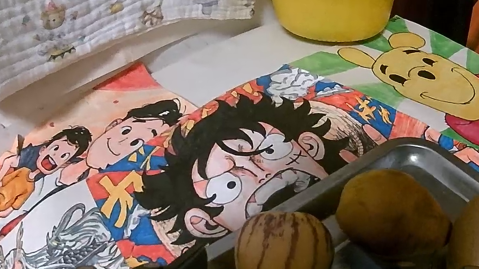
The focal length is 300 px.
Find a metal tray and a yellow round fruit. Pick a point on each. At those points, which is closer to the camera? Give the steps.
Metal tray: at (423, 157), depth ≈ 22.7 cm
Yellow round fruit: at (284, 252), depth ≈ 14.1 cm
Depths: 14.1 < 22.7
Closer to the camera: yellow round fruit
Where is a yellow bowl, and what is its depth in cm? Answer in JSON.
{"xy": [343, 13], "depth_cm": 34.0}
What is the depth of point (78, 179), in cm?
25.2
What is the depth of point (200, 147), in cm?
26.3
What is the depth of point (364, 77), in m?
0.331
